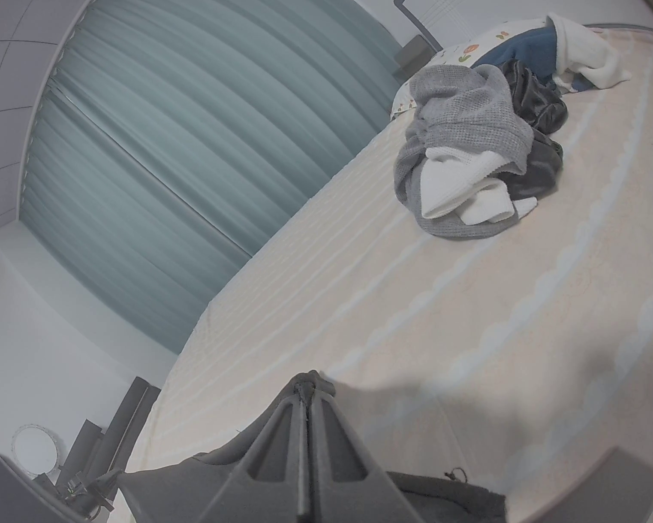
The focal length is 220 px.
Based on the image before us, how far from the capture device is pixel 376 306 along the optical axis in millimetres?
246

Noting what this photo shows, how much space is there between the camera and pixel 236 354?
43.7 cm

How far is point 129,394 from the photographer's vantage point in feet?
4.496

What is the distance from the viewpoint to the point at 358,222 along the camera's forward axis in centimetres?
44.7

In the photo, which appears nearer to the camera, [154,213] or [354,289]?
[354,289]

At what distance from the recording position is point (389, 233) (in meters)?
0.332

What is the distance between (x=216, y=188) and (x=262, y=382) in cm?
136.6

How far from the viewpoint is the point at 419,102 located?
0.264 metres

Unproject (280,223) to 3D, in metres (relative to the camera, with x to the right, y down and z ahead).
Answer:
(-0.306, -0.254, 1.458)

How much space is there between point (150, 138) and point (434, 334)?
179.4 cm

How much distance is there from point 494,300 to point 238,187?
4.785ft

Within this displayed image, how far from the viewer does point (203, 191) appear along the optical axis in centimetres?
131.5

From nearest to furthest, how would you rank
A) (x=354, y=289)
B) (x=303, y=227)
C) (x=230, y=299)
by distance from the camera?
(x=354, y=289), (x=303, y=227), (x=230, y=299)

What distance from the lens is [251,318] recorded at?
1.703ft

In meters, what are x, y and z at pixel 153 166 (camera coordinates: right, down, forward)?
(-1.152, -0.676, 1.190)

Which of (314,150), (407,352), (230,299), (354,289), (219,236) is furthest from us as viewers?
(219,236)

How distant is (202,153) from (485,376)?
5.231 feet

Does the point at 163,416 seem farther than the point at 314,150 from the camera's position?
No

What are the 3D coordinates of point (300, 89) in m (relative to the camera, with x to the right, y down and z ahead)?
(-0.125, -1.014, 1.124)

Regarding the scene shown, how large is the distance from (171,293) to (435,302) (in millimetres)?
2087

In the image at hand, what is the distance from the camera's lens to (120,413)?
3.908ft

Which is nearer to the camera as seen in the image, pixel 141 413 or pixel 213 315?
pixel 213 315

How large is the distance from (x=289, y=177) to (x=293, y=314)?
115.3 centimetres
